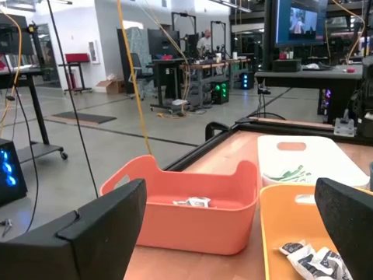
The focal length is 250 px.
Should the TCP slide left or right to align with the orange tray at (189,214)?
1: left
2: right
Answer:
1
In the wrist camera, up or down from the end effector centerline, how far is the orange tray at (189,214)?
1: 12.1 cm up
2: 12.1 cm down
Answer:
2
